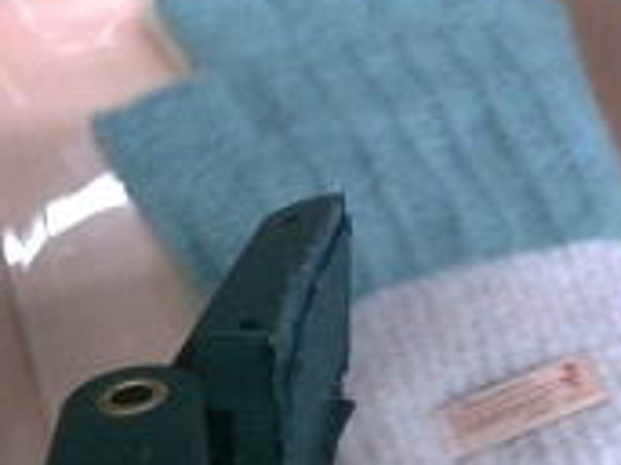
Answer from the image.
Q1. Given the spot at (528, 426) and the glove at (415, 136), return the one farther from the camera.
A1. glove at (415, 136)

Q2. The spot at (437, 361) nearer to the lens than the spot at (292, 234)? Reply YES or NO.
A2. NO

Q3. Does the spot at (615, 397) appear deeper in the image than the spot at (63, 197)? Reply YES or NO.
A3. NO

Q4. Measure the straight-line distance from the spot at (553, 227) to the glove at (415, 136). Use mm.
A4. 36

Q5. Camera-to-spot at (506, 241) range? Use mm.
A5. 154

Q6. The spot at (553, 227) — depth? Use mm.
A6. 160

